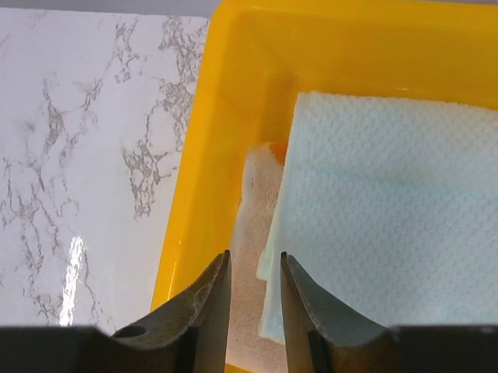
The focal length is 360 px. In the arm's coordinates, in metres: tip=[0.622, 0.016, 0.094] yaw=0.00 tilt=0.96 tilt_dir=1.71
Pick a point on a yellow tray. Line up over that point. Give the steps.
Yellow tray: pixel (276, 46)
Spot straight below the gripper: (269, 260)
Gap right in the image ≈ 0.006 m
Gap up in the image ≈ 0.111 m
Image right, in the arm's axes = (cos(yaw), sin(yaw)) = (cos(0.00), sin(0.00)) = (1.000, 0.000)
Image up, in the arm's axes = (-sin(yaw), cos(yaw)) = (0.000, 1.000)
Move = gap right · image right + gap up · image up = 0.006 · (1.000, 0.000) + 0.111 · (0.000, 1.000) = (0.006, 0.111) m
Target = tip + move = (0.622, 0.016) + (0.006, 0.111) = (0.628, 0.127) m
Distance to move = √(0.006² + 0.111²) = 0.111 m
Lined up before the move (within 0.02 m)? 0.111 ≥ 0.02, so no
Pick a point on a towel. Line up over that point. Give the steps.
Towel: pixel (414, 208)
Spot straight below the gripper: (269, 260)
Gap right in the image ≈ 0.072 m
Gap up in the image ≈ 0.024 m
Image right, in the arm's axes = (cos(yaw), sin(yaw)) = (cos(0.00), sin(0.00)) = (1.000, 0.000)
Image up, in the arm's axes = (-sin(yaw), cos(yaw)) = (0.000, 1.000)
Move = gap right · image right + gap up · image up = 0.072 · (1.000, 0.000) + 0.024 · (0.000, 1.000) = (0.072, 0.024) m
Target = tip + move = (0.622, 0.016) + (0.072, 0.024) = (0.694, 0.040) m
Distance to move = √(0.072² + 0.024²) = 0.076 m
Lined up before the move (within 0.02 m)? 0.076 ≥ 0.02, so no
